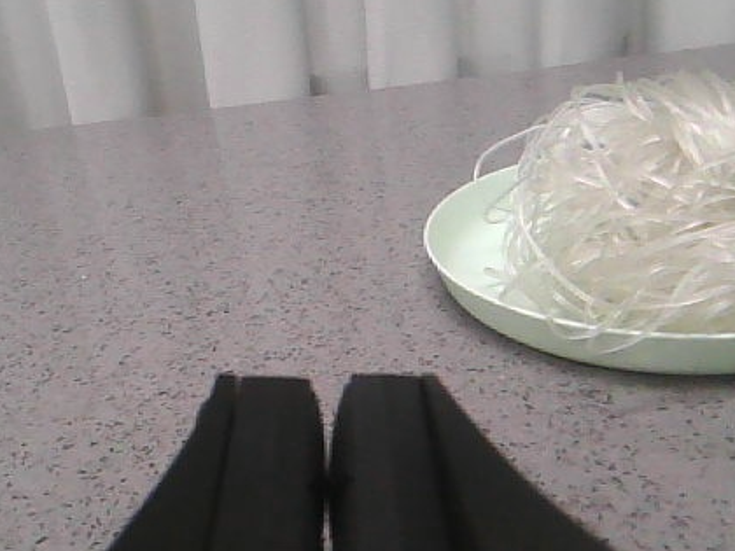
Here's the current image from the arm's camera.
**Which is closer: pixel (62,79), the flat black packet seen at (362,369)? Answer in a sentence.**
There isn't a flat black packet in this view.

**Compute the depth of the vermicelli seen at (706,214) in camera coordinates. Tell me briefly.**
Estimated at 11.2 in.

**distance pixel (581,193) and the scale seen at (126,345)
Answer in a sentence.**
I don't see the scale anywhere in the frame.

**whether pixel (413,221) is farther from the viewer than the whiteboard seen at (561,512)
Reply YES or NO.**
This image doesn't seem to have a whiteboard in it.

